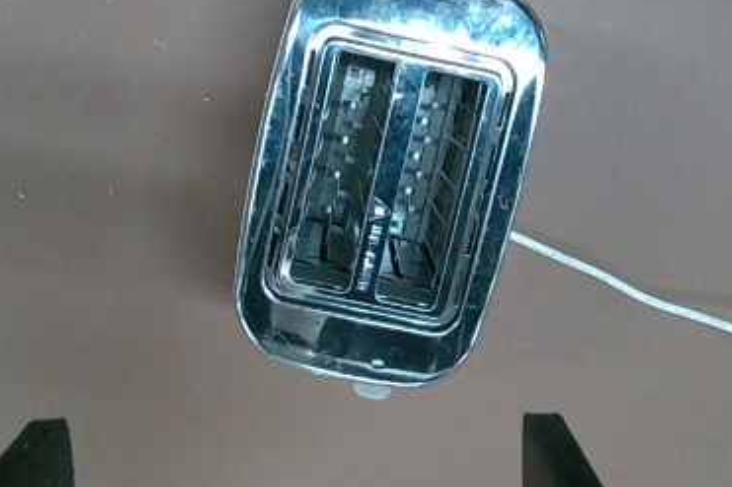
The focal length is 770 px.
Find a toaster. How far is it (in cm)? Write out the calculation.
Position in the image: (391, 168)
Edge pixels: (257, 146), (515, 205)
Span in the image = √((515 − 257)² + (205 − 146)²) = 265 px
Actual span ≈ 15.2 cm
Distance from the camera = focal length × actual span / span in the image = 770 × 15.2 / 265 = 44.2 cm
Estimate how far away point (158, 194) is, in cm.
62.2
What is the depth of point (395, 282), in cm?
48.0
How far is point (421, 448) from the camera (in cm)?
65.3
